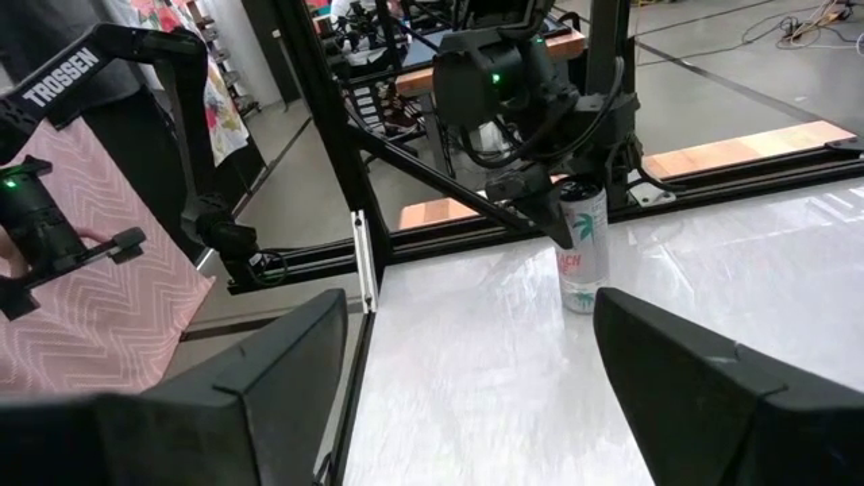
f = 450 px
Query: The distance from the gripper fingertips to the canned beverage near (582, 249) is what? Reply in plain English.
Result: Close to 394 mm.
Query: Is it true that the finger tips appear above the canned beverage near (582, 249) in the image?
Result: No.
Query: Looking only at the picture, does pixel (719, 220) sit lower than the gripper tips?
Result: No.
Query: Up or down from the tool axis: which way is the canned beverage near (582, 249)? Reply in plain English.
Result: Shift down.
